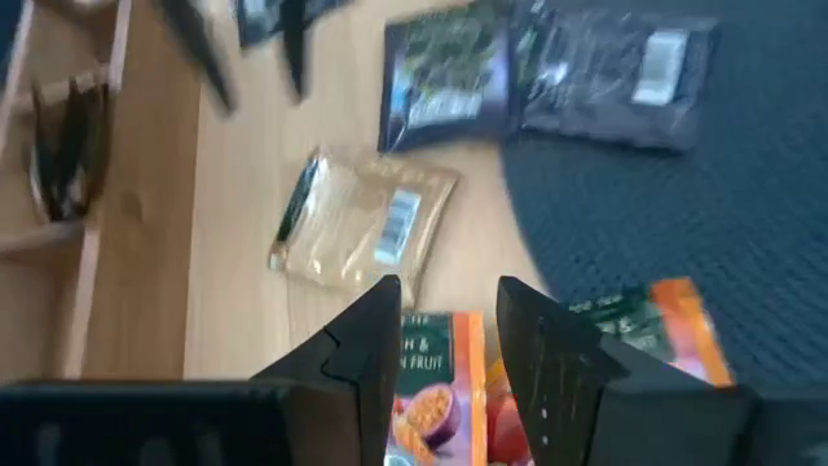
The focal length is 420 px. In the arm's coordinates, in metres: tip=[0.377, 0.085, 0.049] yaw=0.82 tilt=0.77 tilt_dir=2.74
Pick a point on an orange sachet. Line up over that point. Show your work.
Orange sachet: pixel (434, 390)
Where the gripper would land: (482, 326)
Error right in the image ≈ -0.019 m
Error up in the image ≈ -0.022 m
Image right, in the arm's axes = (cos(yaw), sin(yaw)) = (cos(0.82), sin(0.82)) = (0.682, 0.731)
Image up, in the arm's axes = (-sin(yaw), cos(yaw)) = (-0.731, 0.682)
Move = error right × image right + error up × image up = -0.019 × (0.682, 0.731) + (-0.022) × (-0.731, 0.682) = (0.003, -0.029) m
Target = tip + move = (0.377, 0.085) + (0.003, -0.029) = (0.380, 0.056) m
Length of the move = √(0.003² + (-0.029)²) = 0.029 m
Already lined up (within 0.02 m)? 0.029 ≥ 0.02, so no
